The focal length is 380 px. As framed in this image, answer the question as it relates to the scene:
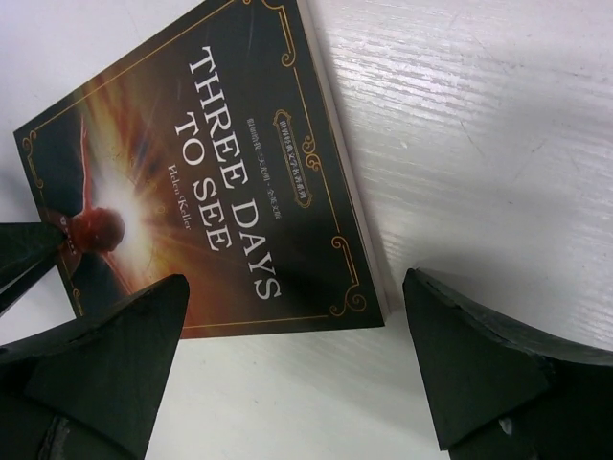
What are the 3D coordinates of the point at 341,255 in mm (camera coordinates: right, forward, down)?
(13, 147, 9)

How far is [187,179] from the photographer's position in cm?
17.3

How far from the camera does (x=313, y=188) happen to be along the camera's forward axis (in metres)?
0.15

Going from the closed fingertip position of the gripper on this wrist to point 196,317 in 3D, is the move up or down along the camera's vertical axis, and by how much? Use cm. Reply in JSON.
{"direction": "down", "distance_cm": 2.4}

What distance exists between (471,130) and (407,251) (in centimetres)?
4.7

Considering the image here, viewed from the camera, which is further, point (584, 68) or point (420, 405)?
point (420, 405)

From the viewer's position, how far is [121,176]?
19.4 cm

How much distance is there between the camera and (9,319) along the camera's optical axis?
298mm

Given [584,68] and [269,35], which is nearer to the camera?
[584,68]

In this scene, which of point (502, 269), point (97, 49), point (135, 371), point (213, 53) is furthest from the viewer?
point (97, 49)

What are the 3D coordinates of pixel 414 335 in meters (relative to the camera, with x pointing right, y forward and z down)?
(0.039, 0.139, 0.038)

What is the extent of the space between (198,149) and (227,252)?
4.8 centimetres

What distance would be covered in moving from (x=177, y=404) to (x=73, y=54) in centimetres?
20.8

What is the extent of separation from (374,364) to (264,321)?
5.2 centimetres

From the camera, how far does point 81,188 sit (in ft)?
0.69

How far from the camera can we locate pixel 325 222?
0.15 meters

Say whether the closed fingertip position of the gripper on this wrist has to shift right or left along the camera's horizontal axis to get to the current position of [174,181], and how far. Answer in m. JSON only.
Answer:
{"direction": "left", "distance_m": 0.057}

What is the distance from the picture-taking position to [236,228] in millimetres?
167

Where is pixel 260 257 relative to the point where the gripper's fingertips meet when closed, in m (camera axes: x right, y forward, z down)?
(-0.016, 0.016, -0.008)

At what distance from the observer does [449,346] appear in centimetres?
10.3

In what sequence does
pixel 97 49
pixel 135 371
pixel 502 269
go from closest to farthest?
1. pixel 135 371
2. pixel 502 269
3. pixel 97 49

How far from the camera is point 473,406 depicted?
8.9 cm

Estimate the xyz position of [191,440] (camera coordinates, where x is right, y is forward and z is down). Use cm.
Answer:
(-7.3, 23.3, 12.9)

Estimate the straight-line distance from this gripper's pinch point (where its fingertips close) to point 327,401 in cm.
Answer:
6.7

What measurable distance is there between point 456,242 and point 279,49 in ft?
0.31

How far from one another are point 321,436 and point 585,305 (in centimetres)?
12.9

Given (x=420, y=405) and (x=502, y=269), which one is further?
(x=420, y=405)
